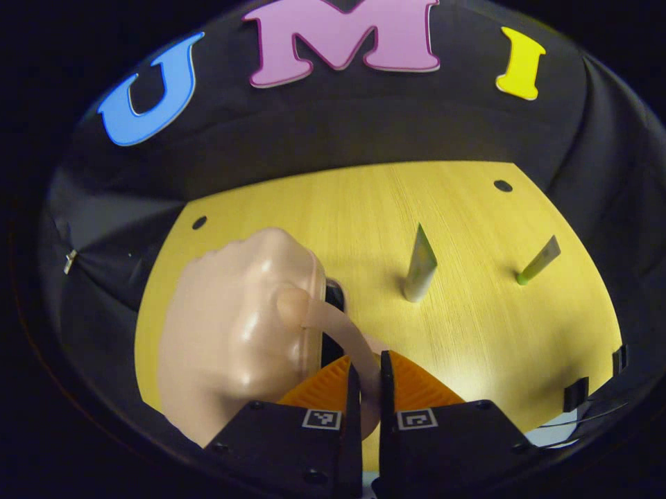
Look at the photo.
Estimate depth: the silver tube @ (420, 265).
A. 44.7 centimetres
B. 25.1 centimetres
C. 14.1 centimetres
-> B
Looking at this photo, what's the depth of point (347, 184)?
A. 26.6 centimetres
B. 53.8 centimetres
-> B
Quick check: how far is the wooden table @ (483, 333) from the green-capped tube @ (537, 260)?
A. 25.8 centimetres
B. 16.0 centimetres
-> B
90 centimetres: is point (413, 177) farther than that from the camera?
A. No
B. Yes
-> A
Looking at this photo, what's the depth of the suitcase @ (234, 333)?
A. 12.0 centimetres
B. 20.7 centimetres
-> A
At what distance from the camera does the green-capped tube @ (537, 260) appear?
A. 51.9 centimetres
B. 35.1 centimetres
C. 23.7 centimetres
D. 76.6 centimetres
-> C
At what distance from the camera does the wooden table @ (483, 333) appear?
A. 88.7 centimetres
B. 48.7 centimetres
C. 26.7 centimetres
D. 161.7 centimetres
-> C
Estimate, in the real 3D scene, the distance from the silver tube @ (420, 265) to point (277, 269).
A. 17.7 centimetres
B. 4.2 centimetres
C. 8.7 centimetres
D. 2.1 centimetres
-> A
